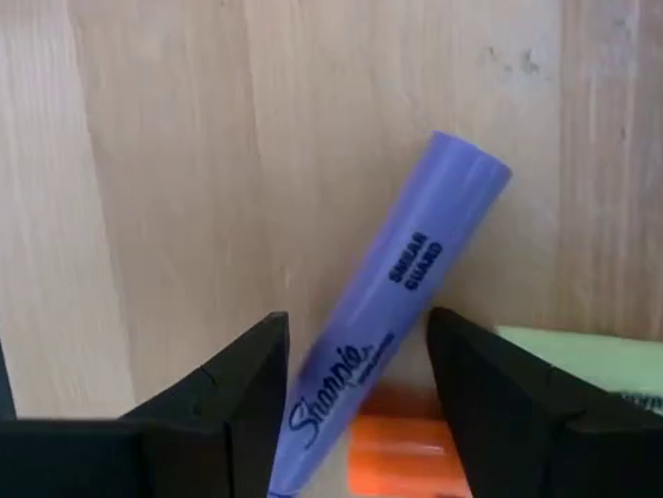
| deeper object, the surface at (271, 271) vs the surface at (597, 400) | The surface at (271, 271) |
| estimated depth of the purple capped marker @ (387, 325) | 0.095 meters |
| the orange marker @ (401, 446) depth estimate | 0.103 meters |
